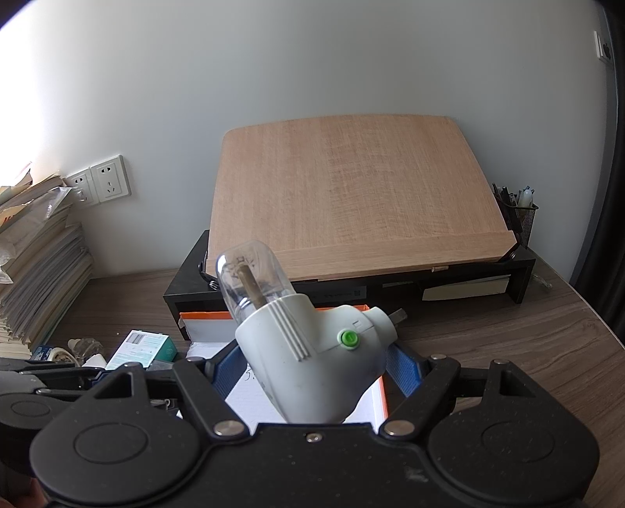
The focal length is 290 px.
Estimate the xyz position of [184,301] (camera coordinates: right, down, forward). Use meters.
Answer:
(-0.155, 0.032, 0.323)

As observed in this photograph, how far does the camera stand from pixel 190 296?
1.047 feet

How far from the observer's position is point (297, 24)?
328mm

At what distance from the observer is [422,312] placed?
0.363 meters

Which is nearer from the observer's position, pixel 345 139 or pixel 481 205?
pixel 481 205

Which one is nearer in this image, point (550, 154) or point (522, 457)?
point (522, 457)

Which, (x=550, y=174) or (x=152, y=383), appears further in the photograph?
(x=550, y=174)

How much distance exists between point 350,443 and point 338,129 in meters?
0.428

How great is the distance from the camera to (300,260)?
1.007 ft

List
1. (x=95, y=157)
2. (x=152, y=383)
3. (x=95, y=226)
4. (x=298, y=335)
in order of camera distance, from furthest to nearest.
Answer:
(x=95, y=226)
(x=95, y=157)
(x=298, y=335)
(x=152, y=383)

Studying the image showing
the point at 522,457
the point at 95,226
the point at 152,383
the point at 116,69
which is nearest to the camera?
the point at 522,457

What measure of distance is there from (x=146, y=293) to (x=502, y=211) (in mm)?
663

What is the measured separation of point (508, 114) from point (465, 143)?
0.517 feet

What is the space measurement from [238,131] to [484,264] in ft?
1.315

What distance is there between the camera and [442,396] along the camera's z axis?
6.7 cm

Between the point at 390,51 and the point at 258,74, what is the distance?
214 mm

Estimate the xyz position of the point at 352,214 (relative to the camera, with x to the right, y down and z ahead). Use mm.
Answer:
(45, -71, 341)

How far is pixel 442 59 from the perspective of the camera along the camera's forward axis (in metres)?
0.353

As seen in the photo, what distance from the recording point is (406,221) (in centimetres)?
33.3

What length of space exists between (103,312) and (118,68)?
44.9 centimetres

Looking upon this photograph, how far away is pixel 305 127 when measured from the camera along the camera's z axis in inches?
15.91

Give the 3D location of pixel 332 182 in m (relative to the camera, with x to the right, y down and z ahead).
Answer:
(0.022, -0.117, 0.360)

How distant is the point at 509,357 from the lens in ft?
0.913
